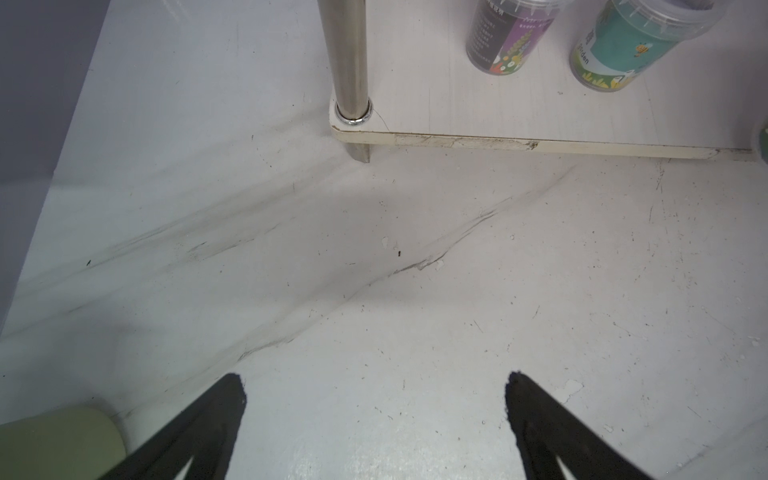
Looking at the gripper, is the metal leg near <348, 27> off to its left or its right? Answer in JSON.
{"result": "left"}
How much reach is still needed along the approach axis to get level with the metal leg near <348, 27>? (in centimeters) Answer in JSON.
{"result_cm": 11.6}
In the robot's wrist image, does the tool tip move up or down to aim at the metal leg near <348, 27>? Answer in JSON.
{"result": "up"}
